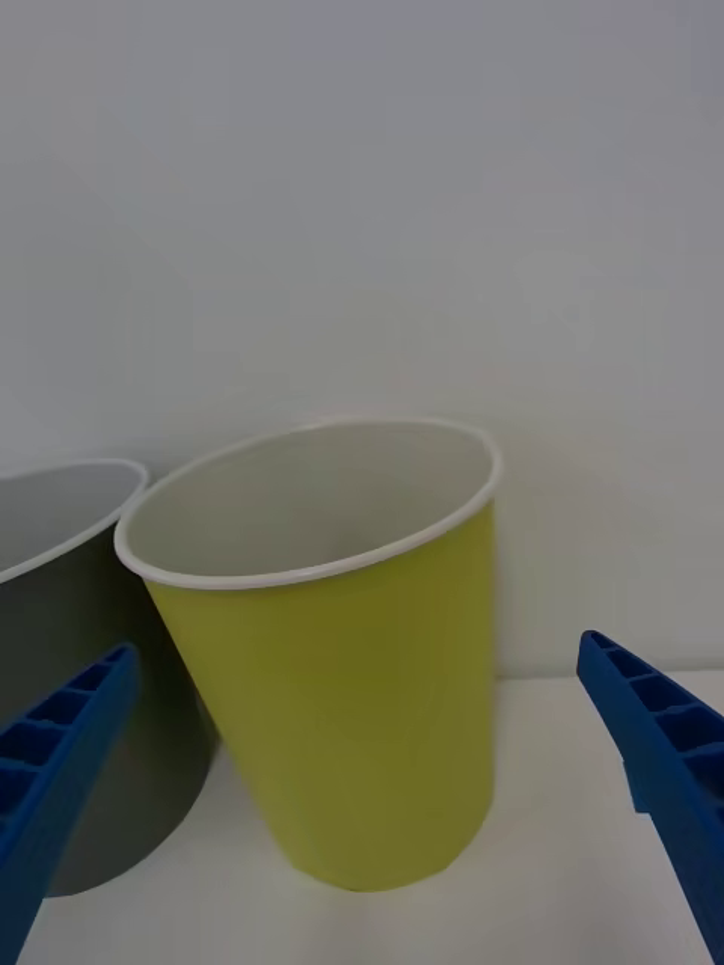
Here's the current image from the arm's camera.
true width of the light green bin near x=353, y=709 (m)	0.165
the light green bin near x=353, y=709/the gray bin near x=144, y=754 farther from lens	gray bin
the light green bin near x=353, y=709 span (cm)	27.1
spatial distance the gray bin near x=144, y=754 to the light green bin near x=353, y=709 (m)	0.174
